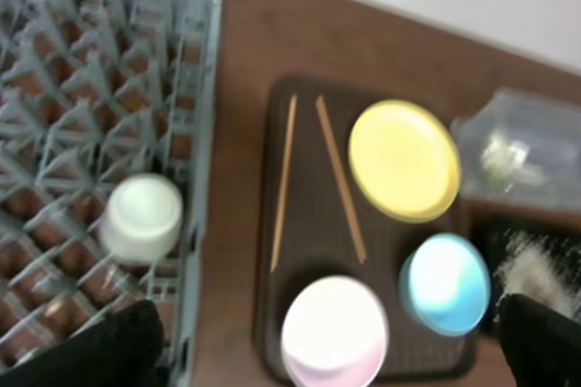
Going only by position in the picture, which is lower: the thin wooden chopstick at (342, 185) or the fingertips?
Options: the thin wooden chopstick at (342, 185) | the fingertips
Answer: the fingertips
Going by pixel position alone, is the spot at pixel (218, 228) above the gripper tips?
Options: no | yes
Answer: yes
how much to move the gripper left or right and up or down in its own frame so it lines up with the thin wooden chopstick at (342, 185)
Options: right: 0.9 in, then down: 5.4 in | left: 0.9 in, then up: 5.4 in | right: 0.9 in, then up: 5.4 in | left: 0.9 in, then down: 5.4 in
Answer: right: 0.9 in, then down: 5.4 in
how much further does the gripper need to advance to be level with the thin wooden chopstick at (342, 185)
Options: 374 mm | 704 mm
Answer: 374 mm
